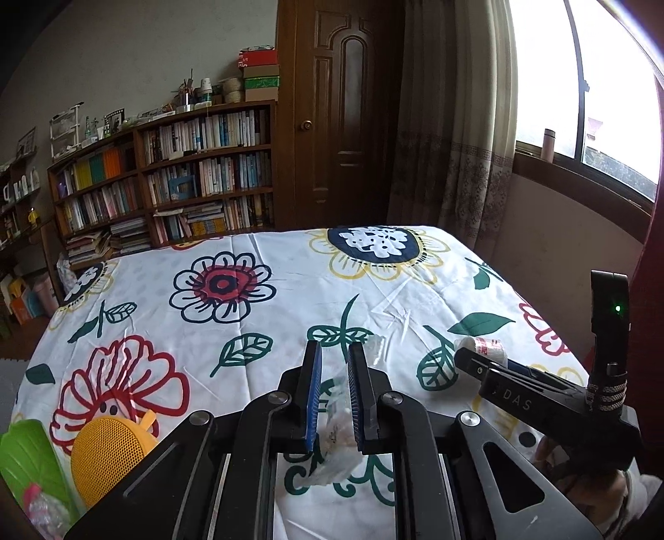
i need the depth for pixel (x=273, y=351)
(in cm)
Roughly 23.5 cm

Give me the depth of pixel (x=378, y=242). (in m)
Roughly 0.421 m

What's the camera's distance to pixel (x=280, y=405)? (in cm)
Roughly 7.1 cm

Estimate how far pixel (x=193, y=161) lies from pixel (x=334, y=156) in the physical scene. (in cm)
Roughly 90.1 cm

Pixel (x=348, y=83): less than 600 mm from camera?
No

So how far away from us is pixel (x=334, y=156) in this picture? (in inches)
Roughly 61.4 in

